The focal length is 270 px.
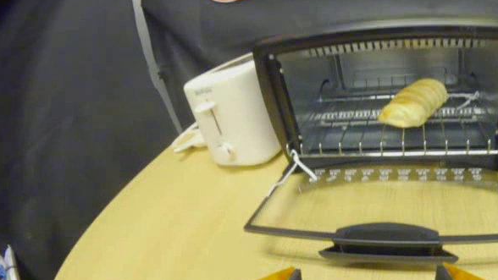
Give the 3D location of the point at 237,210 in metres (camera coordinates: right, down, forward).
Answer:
(-0.019, 0.098, 0.336)

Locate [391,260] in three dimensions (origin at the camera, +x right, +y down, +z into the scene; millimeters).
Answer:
(99, 105, 163)

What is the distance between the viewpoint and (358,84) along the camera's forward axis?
0.462 metres

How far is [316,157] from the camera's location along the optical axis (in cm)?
30.8

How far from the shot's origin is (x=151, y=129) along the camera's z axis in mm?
881

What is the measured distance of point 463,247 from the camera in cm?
15.6

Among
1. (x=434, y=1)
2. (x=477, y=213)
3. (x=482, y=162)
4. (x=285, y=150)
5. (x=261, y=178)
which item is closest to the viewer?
(x=477, y=213)

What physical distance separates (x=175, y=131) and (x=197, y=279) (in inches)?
29.39

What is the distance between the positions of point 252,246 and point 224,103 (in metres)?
0.207

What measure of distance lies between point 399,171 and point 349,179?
62 mm

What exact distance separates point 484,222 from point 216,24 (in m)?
0.819

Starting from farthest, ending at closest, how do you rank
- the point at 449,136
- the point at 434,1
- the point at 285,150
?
the point at 434,1 > the point at 285,150 > the point at 449,136

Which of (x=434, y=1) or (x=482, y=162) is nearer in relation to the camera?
(x=482, y=162)

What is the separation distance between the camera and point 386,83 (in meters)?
0.433

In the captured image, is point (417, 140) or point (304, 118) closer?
point (417, 140)

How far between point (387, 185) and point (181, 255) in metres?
0.266

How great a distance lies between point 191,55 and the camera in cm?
83.4

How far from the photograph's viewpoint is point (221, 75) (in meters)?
0.360

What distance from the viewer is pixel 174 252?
307 mm

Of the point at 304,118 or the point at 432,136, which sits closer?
the point at 432,136

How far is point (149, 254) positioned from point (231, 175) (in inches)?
7.55

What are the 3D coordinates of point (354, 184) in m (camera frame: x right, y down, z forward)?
(0.120, 0.058, 0.293)

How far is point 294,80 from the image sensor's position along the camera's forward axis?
0.324 m
